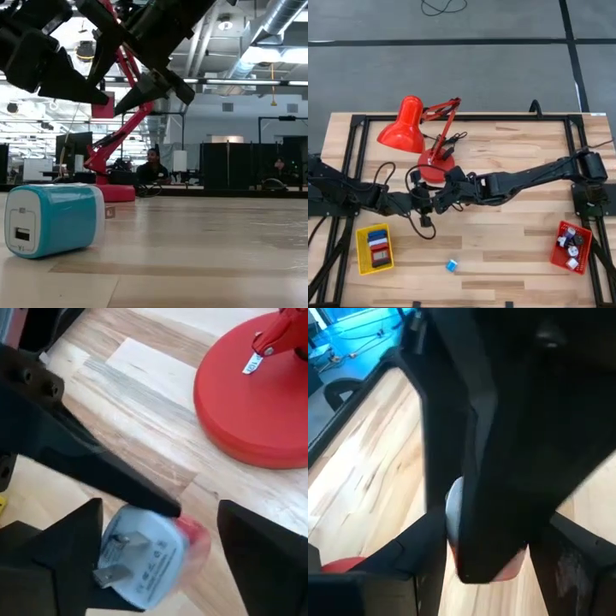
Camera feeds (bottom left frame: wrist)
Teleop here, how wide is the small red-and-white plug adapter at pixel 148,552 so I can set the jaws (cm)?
3.4 centimeters
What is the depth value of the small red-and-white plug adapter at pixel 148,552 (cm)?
9.0 centimeters
